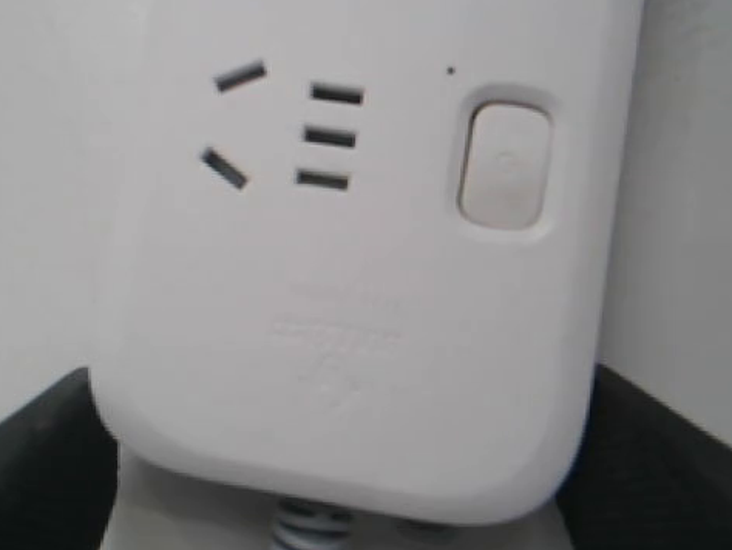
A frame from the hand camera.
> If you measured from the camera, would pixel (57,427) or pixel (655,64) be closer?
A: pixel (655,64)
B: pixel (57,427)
B
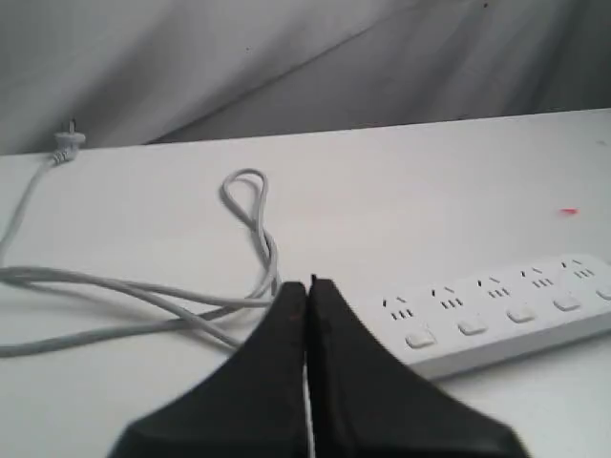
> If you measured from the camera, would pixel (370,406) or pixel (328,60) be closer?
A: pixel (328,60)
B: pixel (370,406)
B
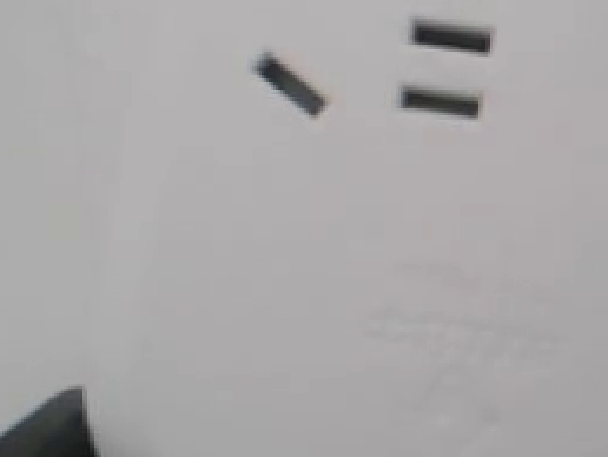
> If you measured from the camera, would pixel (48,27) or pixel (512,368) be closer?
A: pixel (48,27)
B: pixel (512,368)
B
